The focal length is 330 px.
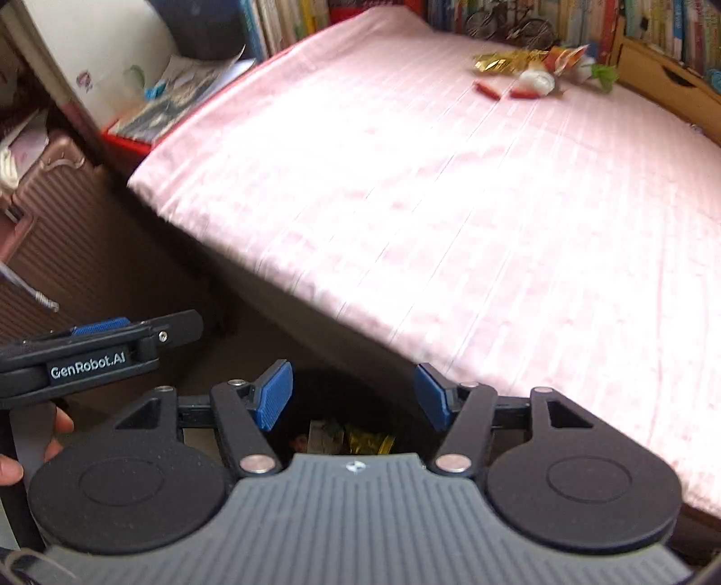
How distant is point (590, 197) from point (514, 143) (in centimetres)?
9.9

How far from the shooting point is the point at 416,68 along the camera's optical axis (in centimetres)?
41.4

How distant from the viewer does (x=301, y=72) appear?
43.4cm

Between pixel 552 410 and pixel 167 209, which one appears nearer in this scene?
pixel 552 410

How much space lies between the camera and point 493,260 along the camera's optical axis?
0.24 meters

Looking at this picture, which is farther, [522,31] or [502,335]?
[522,31]

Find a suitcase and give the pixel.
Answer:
(68, 234)

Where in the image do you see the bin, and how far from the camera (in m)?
(343,405), 0.532 m

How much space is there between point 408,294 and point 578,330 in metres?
0.13

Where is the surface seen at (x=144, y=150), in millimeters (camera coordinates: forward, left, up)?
(350, 278, 179)

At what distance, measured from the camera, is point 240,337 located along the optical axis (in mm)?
976

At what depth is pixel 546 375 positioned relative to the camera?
195 millimetres

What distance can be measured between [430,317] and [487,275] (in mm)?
56

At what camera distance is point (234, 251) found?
29.4cm

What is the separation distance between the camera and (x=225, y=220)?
31.4 cm

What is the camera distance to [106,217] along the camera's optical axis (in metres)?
0.52

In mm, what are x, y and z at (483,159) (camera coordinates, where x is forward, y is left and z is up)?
(296, -124, 124)

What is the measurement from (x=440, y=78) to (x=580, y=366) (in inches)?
15.73

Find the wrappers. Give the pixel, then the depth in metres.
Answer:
[513,61], 0.365 metres
